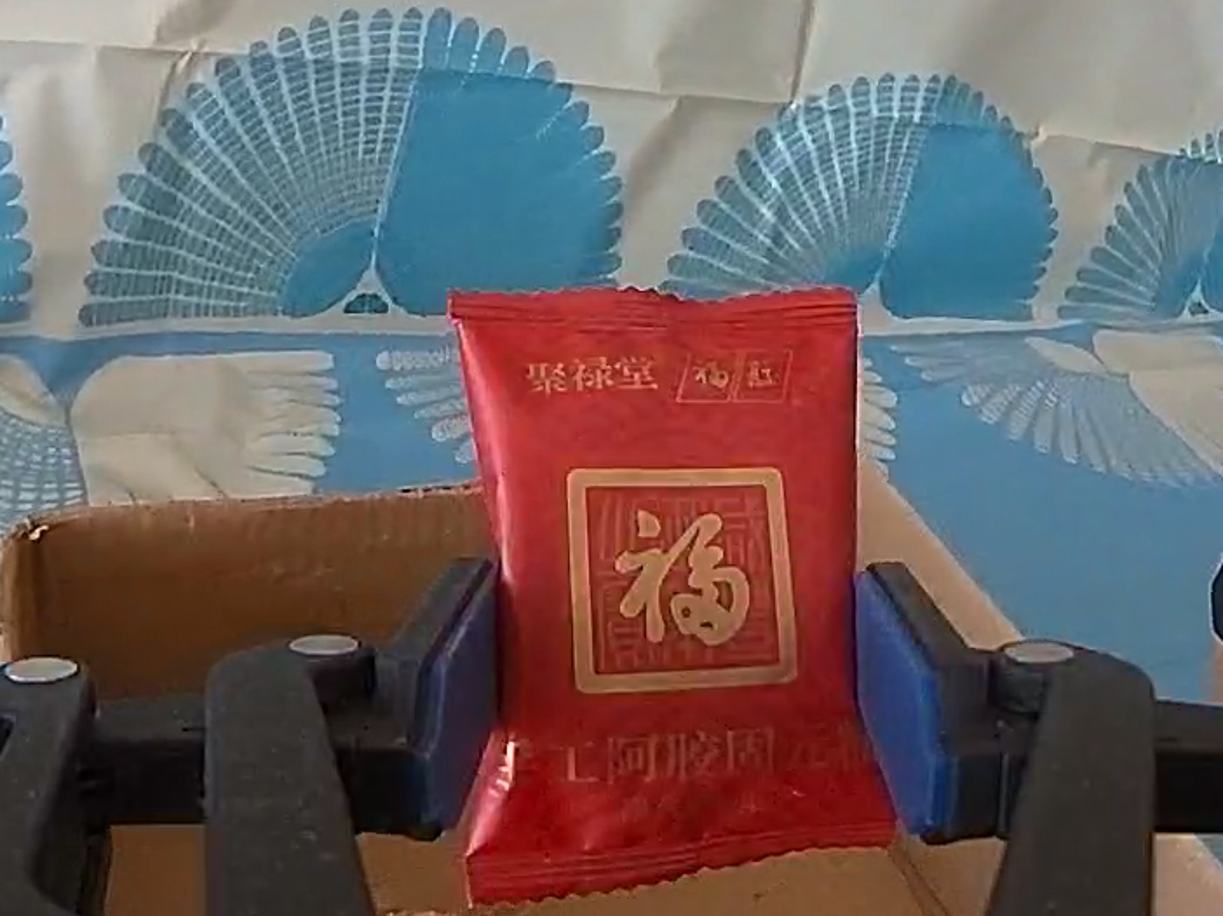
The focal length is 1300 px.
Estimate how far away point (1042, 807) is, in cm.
7.6
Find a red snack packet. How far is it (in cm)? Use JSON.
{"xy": [671, 455], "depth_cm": 15.4}
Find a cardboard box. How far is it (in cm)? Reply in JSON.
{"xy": [148, 596], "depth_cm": 34.7}
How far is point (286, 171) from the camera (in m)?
0.583
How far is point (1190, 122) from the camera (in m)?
0.842
